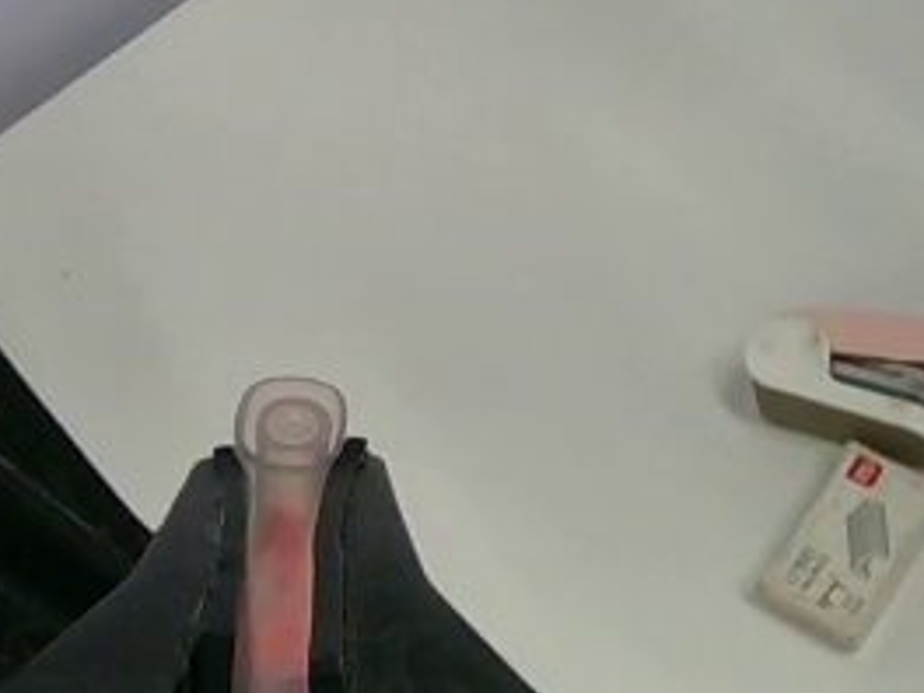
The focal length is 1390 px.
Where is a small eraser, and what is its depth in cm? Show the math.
Pixel: (834, 579)
Edges: (803, 625), (905, 467)
Size in pixels = sqrt((905 - 803)^2 + (625 - 467)^2) = 188 px
Physical size ≈ 5.5 cm
Depth = focal length * physical size / size in pixels = 1390 * 5.5 / 188 = 40.7 cm
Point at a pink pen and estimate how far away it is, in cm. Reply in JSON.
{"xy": [295, 449], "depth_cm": 14.0}
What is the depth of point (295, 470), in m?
0.136
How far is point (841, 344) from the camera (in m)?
0.415
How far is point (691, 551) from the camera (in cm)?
42.4
